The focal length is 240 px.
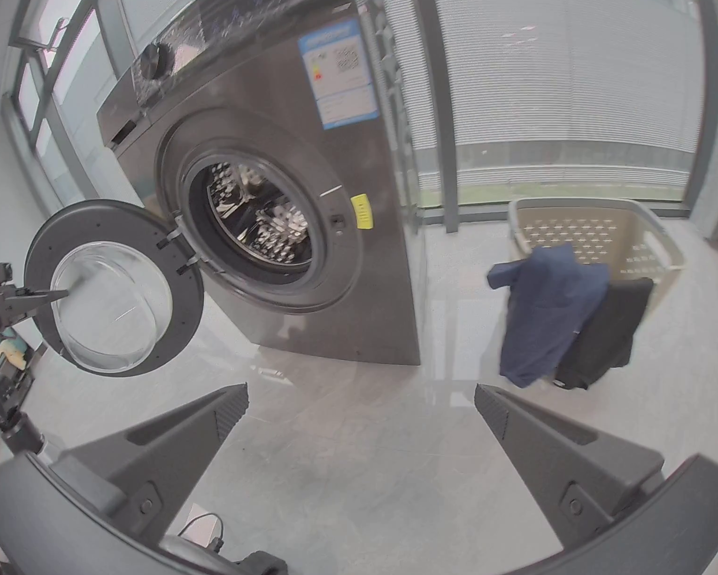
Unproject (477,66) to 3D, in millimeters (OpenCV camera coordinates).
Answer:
(449, -802, 631)

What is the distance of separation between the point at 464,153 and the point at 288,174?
0.895 meters

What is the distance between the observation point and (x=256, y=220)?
2.471 feet

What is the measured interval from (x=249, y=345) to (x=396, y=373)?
53.7cm

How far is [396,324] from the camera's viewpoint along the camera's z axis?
51.1 centimetres

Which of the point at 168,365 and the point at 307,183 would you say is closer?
the point at 307,183

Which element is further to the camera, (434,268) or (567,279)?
(434,268)

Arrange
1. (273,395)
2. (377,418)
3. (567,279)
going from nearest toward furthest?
(567,279)
(377,418)
(273,395)

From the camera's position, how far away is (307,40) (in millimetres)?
176

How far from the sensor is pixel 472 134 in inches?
32.65

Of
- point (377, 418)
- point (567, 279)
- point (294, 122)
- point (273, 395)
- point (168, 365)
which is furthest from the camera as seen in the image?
point (168, 365)

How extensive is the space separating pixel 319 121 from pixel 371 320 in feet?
1.273

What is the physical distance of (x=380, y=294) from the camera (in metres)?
0.451

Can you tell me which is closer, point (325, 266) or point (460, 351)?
point (325, 266)

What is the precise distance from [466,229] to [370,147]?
0.882 metres

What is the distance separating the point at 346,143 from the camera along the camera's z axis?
26.2 cm

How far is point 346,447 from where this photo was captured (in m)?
0.543

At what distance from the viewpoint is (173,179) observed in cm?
37.2

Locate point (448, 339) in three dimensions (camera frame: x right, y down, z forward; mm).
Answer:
(258, 152, 682)

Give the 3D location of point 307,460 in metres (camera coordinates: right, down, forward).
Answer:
(-0.124, 0.433, 0.535)

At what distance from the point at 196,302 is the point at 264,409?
1.194ft

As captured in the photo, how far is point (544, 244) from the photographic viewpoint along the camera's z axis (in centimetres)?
53.5

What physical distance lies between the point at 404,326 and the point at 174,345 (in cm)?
58.1
